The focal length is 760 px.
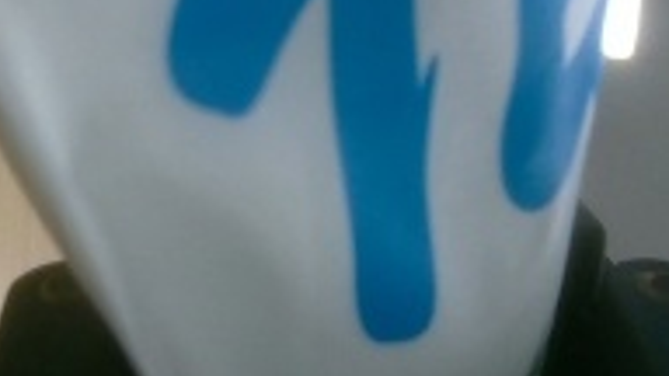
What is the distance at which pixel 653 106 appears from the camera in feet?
5.850

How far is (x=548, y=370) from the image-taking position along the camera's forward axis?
78mm

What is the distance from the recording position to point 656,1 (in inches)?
66.59

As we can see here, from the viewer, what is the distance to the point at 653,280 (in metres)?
0.077

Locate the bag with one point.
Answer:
(336, 81)

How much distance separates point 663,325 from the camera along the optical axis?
0.232 ft

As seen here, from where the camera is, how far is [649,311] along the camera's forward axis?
0.238ft
